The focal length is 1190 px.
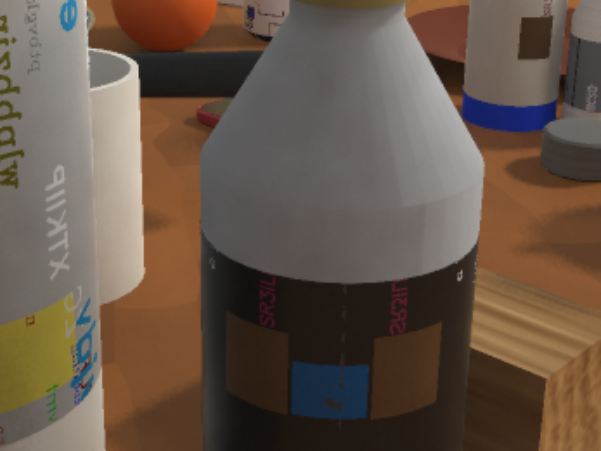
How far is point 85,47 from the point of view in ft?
0.988

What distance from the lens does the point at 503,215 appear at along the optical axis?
55.1 cm

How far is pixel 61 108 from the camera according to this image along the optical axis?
289 mm

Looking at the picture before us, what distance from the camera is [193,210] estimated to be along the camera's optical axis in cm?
54.9

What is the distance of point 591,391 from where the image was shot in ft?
1.148

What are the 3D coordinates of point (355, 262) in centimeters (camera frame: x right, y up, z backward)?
(1.2, -0.8, -25.4)

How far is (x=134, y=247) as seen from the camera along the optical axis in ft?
1.540

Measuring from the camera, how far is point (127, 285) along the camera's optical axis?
0.470 m

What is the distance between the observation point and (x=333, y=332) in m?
0.260

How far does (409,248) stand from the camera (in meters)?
0.256
